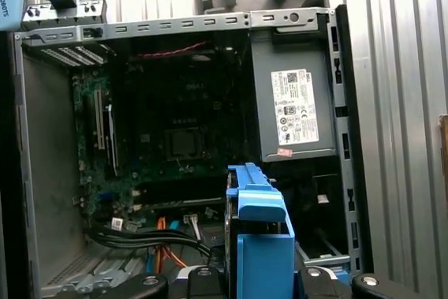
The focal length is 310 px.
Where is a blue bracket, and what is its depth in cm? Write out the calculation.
Location: (265, 256)
Edges: (237, 239), (293, 234)
Apparent span = √((293 − 237)² + (239 − 234)²) = 56 px
Actual span ≈ 2.0 cm
Distance = focal length × actual span ÷ apparent span = 310 × 2.0 ÷ 56 = 11.1 cm
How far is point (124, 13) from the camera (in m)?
0.48
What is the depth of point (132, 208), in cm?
44.8
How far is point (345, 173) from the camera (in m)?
0.32
